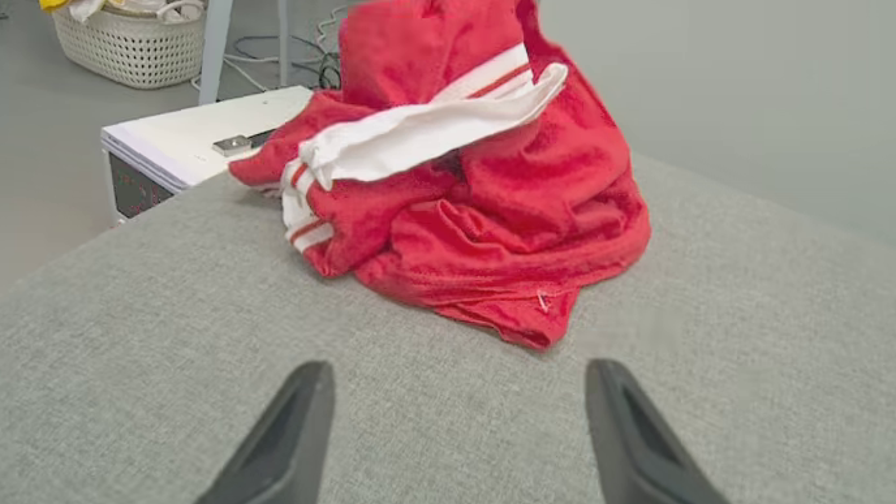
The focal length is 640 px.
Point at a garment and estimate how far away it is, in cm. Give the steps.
Position in the image: (446, 168)
Edges: (357, 276), (568, 58)
Apparent size = √((568 - 357)² + (276 - 58)²) = 303 px
Real size ≈ 13.9 cm
Distance = focal length · real size / apparent size = 640 · 13.9 / 303 = 29.4 cm
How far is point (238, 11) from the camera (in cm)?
177.0
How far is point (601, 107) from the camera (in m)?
0.362
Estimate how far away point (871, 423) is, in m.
0.266
